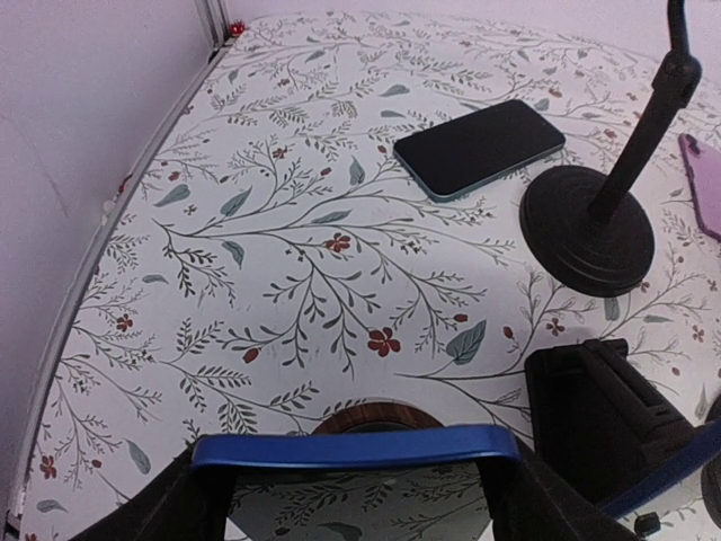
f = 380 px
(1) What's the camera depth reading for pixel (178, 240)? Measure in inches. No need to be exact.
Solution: I'd say 11 in.
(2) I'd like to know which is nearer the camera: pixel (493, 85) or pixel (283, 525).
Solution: The closer one is pixel (283, 525).
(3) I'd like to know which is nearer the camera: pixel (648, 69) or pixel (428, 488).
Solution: Pixel (428, 488) is nearer.
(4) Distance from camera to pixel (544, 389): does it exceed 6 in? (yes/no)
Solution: Yes
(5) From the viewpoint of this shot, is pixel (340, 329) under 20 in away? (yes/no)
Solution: Yes
